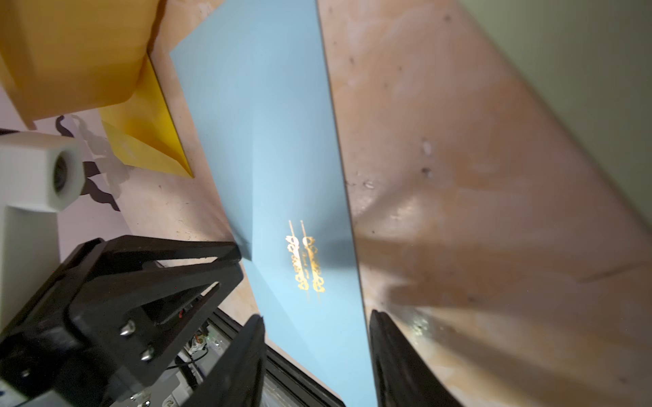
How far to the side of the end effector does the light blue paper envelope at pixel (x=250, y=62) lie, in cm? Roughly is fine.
My estimate is 3 centimetres to the left.
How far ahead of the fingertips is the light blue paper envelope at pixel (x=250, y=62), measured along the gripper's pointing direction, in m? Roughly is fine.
The light blue paper envelope at pixel (x=250, y=62) is 0.05 metres ahead.
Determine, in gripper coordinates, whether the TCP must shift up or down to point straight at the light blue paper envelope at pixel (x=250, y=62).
In the gripper frame, the vertical direction toward the light blue paper envelope at pixel (x=250, y=62) is up.
